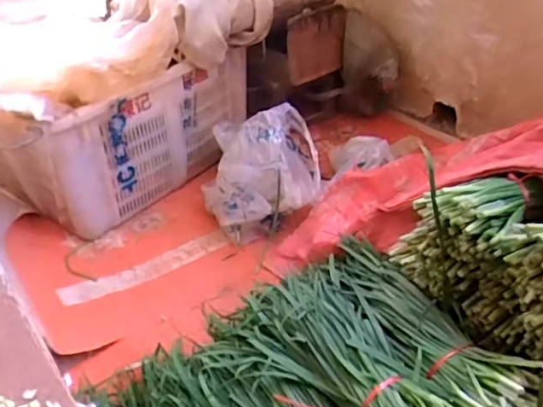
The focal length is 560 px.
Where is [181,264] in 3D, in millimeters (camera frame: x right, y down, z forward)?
(-208, 141, 1282)

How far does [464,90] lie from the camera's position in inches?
56.51

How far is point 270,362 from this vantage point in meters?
0.816

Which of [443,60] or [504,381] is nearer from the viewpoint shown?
[504,381]

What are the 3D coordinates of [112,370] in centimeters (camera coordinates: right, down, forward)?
(-28.7, 30.1, 100.3)

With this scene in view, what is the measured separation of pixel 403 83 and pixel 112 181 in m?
0.916

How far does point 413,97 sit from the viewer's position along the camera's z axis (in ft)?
5.518

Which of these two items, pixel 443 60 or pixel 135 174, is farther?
pixel 443 60

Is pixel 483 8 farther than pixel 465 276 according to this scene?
Yes

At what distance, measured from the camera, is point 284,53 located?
1472 millimetres

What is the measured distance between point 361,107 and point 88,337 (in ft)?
3.269

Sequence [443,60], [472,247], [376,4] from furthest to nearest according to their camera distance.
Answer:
[376,4] > [443,60] > [472,247]

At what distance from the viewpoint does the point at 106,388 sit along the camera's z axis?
3.188 feet

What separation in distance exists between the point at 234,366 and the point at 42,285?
0.572 metres

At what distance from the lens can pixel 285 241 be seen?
1.266 m

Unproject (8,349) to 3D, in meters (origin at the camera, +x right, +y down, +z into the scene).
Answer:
(-0.284, 0.157, 0.602)

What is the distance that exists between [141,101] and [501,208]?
2.748 ft

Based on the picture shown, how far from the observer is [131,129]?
49.86 inches

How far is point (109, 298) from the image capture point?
118.0 cm

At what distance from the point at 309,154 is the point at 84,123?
20.27 inches

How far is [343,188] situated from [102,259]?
586 millimetres

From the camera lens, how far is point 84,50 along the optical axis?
3.633 ft

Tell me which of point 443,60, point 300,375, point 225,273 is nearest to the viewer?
point 300,375
